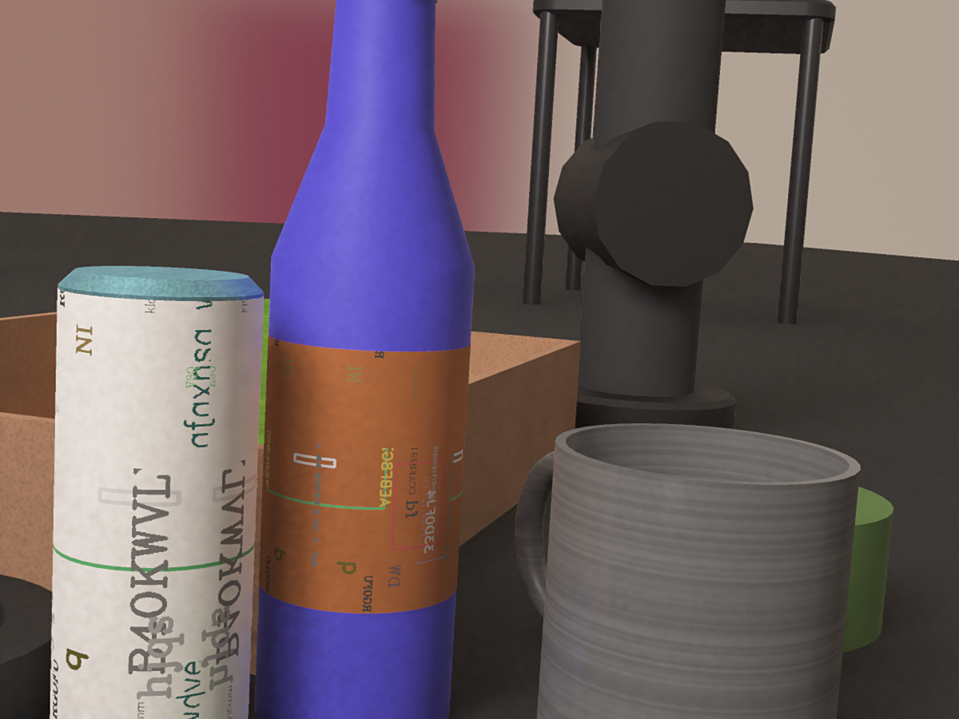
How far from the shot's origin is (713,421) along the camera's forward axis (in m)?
0.846

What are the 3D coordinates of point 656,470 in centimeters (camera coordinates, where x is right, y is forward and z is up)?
(5.8, 42.5, -3.6)

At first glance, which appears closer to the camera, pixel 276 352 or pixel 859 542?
pixel 276 352

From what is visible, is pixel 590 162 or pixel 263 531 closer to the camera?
pixel 263 531

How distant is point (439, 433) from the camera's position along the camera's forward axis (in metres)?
0.373

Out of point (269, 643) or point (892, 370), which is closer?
point (269, 643)

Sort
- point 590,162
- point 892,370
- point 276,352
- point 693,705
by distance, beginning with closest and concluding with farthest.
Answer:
1. point 693,705
2. point 276,352
3. point 590,162
4. point 892,370

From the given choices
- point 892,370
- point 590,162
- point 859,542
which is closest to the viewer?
point 859,542

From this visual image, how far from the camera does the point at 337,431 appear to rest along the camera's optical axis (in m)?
0.363

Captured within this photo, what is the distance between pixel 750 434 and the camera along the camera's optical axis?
16.49 inches

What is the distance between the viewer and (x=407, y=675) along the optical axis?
0.377m

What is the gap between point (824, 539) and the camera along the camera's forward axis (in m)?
0.352

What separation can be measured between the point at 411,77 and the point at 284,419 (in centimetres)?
10.3

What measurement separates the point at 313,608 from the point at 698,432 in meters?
0.138

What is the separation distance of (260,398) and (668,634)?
263 millimetres

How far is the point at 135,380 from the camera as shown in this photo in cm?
32.3

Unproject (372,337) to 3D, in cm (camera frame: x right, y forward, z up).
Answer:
(-3.0, 36.0, 0.6)

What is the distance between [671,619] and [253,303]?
138mm

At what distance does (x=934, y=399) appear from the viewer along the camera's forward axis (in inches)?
46.58

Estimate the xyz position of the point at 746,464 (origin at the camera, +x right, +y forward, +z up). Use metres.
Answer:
(0.086, 0.420, -0.034)

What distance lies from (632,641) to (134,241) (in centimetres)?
296.3

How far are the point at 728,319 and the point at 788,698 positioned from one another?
5.196 ft

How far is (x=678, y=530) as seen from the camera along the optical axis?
1.127 feet
